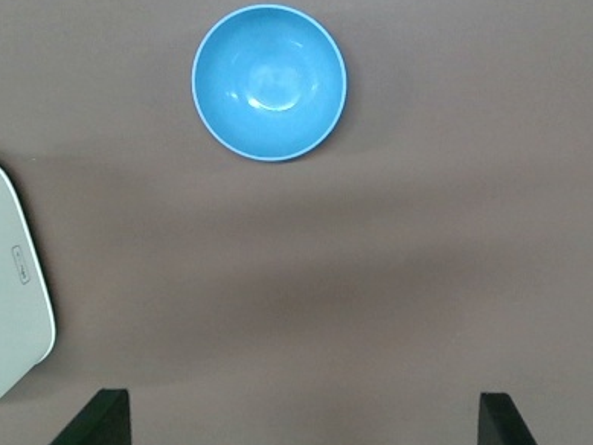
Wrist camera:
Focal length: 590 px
> how much do i slide the jaws over and up or down so they're lined up on the blue bowl at (267, 75)
Tell me briefly.
Shift it 6.2 cm to the left and 12.7 cm up.
> How deep is the blue bowl at (267, 75) relative to the fingertips, in the gripper's pointing direction? Tell me briefly.
Close to 39.9 cm.
